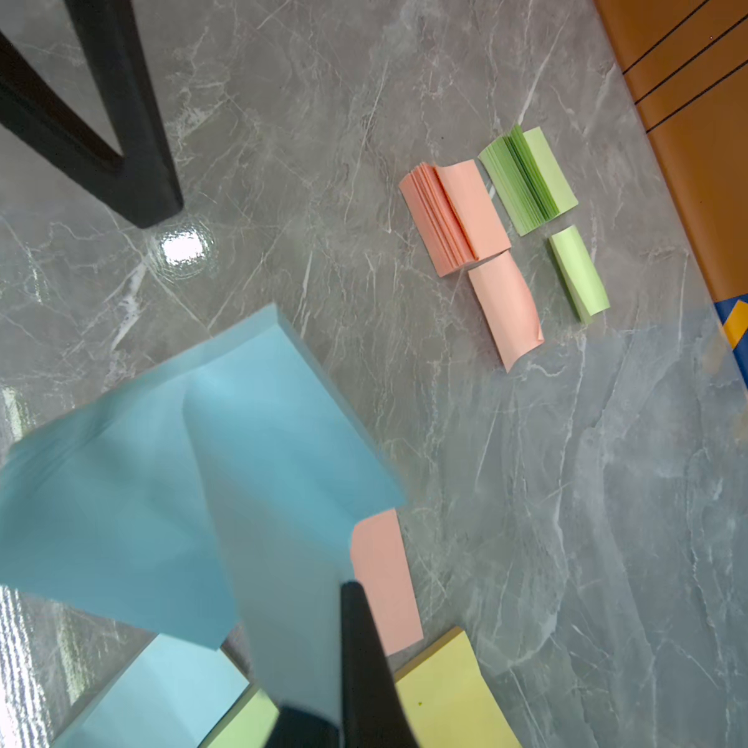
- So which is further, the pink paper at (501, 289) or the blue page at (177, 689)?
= pink paper
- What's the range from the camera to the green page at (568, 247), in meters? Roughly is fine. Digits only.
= 0.37
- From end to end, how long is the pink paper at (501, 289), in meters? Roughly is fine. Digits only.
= 0.08
